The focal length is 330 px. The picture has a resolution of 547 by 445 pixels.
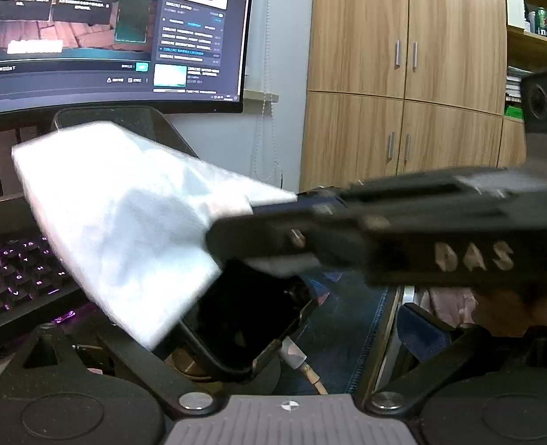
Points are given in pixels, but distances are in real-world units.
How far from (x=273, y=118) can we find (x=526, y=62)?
4.264 feet

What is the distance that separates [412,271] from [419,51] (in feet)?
4.439

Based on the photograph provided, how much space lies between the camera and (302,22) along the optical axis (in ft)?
3.870

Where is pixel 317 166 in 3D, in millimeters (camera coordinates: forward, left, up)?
(1423, -191, 247)

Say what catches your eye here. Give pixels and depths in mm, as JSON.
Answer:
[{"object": "dark phone", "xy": [249, 317], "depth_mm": 124}]

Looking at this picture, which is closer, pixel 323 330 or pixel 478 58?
pixel 323 330

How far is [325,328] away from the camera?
206mm

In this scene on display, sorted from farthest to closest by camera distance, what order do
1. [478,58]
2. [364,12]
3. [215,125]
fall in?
[364,12] > [478,58] > [215,125]

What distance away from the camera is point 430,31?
41.53 inches

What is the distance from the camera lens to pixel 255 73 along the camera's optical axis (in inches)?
39.18

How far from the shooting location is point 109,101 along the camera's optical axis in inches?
14.80

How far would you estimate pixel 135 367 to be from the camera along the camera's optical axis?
73 mm

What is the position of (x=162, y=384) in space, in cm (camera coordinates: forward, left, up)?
(6.6, 2.6, -3.7)

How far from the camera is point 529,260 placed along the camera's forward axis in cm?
6.1

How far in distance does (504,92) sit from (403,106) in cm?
43.8

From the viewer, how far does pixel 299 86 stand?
4.215 ft

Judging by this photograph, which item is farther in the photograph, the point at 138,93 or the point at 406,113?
the point at 406,113

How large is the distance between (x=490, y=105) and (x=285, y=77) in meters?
0.822
